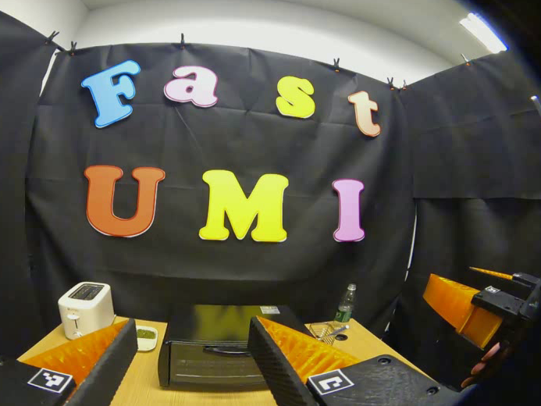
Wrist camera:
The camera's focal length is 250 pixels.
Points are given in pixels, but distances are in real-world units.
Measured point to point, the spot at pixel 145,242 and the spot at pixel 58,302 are 393 millimetres apart.
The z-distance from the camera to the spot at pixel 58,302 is 401 millimetres.
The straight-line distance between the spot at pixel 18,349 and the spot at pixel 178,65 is 1477 millimetres.
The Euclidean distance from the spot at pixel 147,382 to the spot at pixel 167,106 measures 1019 millimetres.
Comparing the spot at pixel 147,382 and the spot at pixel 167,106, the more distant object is the spot at pixel 167,106.
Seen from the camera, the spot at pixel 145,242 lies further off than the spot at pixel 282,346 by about 660 millimetres.
